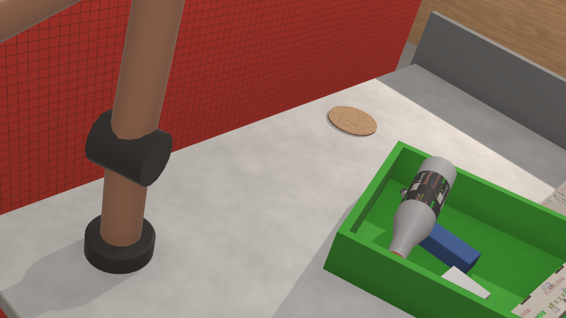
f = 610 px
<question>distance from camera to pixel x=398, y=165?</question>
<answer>1.091 m</answer>
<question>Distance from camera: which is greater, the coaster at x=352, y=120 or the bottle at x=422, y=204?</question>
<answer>the coaster</answer>
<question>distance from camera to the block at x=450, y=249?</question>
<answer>0.943 m</answer>
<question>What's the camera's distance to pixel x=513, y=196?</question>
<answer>1.023 m</answer>
